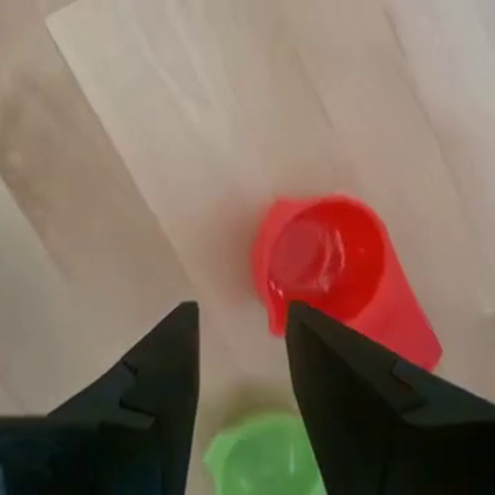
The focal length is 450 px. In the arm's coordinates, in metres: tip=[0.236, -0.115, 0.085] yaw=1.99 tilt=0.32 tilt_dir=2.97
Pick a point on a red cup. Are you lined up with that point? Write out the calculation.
Red cup: at (341, 279)
Spot straight below the gripper: (185, 268)
Error right in the image ≈ 0.071 m
Error up in the image ≈ -0.005 m
Image right, in the arm's axes = (cos(yaw), sin(yaw)) = (cos(1.99), sin(1.99)) = (-0.407, 0.913)
Image up, in the arm's axes = (-sin(yaw), cos(yaw)) = (-0.913, -0.407)
Move = error right × image right + error up × image up = 0.071 × (-0.407, 0.913) + (-0.005) × (-0.913, -0.407) = (-0.024, 0.067) m
Target = tip + move = (0.236, -0.115) + (-0.024, 0.067) = (0.212, -0.048) m
Distance to move = √((-0.024)² + 0.067²) = 0.071 m
Lined up (within 0.02 m)? 0.071 ≥ 0.02, so no
